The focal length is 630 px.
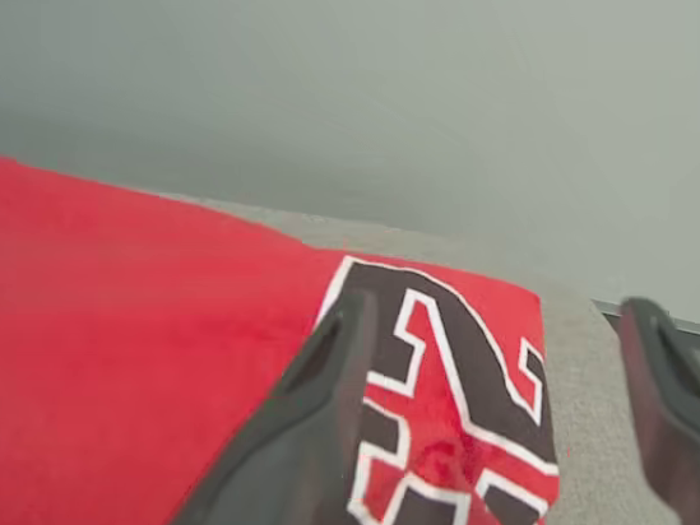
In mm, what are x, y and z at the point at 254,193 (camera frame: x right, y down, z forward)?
(-83, -63, 601)

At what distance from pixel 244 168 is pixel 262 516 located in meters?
0.53

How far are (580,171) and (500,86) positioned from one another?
125 millimetres

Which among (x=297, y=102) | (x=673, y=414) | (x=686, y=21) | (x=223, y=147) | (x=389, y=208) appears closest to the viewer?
(x=673, y=414)

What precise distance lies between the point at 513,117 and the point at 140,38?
11.09 inches

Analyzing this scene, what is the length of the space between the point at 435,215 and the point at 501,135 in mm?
114

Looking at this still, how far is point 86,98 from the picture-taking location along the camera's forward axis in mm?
530

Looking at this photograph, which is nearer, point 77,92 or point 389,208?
point 77,92

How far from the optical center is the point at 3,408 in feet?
0.50

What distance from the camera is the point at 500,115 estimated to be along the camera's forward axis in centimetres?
51.3

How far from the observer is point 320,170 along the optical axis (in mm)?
576

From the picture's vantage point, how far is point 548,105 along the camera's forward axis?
50.1 centimetres

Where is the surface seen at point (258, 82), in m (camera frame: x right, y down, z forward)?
(-0.067, -0.138, 0.508)

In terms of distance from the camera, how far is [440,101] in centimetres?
50.8

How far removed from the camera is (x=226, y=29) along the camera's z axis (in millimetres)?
475

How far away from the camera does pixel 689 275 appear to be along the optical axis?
665mm

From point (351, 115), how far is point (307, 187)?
0.307 ft

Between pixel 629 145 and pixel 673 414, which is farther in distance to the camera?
pixel 629 145

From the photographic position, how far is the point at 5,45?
0.50 meters

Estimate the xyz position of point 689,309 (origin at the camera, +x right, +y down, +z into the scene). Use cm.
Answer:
(41.3, 5.6, 70.3)

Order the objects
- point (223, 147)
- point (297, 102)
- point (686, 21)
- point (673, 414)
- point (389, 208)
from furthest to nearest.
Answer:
point (389, 208)
point (223, 147)
point (297, 102)
point (686, 21)
point (673, 414)

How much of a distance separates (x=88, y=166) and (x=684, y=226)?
1.838ft

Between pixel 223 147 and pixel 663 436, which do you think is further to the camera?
pixel 223 147
